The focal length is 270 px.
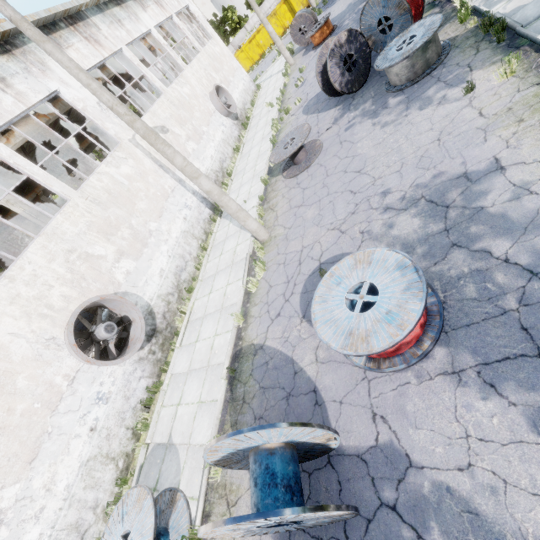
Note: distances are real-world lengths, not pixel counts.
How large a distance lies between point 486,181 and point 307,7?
39420mm

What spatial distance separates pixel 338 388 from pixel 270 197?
331 inches

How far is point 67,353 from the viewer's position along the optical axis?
791 cm

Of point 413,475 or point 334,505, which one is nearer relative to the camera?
point 334,505

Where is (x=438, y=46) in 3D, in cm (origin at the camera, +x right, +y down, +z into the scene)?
(522, -692, 838)

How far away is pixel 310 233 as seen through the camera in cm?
823

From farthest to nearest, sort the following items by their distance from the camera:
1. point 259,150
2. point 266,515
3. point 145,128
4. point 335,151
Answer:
point 259,150
point 335,151
point 145,128
point 266,515

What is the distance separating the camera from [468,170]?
568cm

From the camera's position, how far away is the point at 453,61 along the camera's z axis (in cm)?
800

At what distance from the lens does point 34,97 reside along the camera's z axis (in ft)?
32.0

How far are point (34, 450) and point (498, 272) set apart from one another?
1078cm

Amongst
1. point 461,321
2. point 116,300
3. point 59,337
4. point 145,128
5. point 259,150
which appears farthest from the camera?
point 259,150

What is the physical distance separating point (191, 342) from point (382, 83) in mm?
11964

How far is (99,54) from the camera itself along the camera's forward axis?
1273cm

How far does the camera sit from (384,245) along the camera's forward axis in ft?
20.1

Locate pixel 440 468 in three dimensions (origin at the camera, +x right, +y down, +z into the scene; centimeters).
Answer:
(225, 263, 358)

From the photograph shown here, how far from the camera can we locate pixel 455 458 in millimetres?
3529

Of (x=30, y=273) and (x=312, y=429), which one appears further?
(x=30, y=273)

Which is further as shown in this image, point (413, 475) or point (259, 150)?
point (259, 150)

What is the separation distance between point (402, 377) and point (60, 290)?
31.2 ft

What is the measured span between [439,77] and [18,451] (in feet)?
49.6

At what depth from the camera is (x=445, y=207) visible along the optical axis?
560cm

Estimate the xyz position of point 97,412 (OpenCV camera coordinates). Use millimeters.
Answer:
(-5085, 4190, 7957)
